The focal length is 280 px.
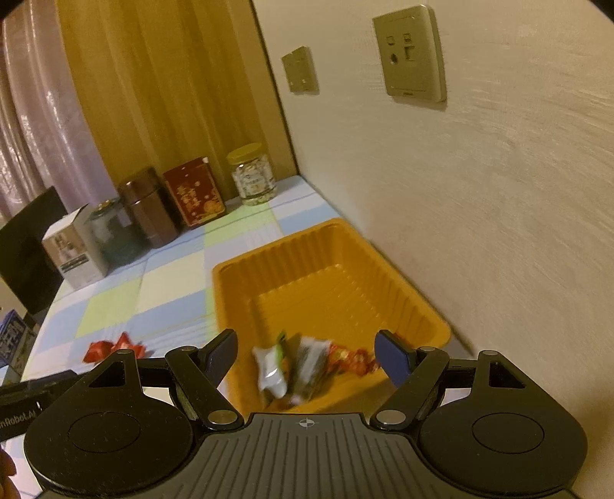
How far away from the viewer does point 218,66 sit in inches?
22.43

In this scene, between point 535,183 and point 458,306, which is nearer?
point 535,183

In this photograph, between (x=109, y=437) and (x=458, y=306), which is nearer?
(x=109, y=437)

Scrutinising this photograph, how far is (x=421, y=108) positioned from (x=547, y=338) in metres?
0.221

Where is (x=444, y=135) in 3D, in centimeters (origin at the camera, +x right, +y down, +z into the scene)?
(11.7, -11.0, 20.4)

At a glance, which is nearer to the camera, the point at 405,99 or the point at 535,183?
the point at 535,183

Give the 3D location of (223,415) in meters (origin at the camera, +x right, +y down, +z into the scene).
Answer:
(-0.019, 0.034, 0.058)

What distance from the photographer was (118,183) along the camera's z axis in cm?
64.0

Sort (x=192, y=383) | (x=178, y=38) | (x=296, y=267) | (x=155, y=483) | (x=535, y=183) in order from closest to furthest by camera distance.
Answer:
(x=155, y=483) < (x=192, y=383) < (x=535, y=183) < (x=296, y=267) < (x=178, y=38)

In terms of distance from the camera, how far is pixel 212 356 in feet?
0.323

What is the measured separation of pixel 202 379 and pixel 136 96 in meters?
0.763

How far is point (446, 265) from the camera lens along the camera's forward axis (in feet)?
0.919

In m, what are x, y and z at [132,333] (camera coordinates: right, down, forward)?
(-0.315, 0.123, 0.448)

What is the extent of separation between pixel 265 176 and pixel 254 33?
395mm

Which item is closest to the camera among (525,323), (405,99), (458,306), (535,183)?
(535,183)

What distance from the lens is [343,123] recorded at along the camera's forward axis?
38.6cm

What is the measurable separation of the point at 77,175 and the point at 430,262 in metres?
1.761

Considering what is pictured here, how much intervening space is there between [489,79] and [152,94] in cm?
72.4

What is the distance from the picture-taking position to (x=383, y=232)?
412 mm

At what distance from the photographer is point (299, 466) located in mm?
43

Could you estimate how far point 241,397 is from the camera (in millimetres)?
241

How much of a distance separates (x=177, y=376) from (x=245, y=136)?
0.736 meters

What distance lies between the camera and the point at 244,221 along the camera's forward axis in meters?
0.656
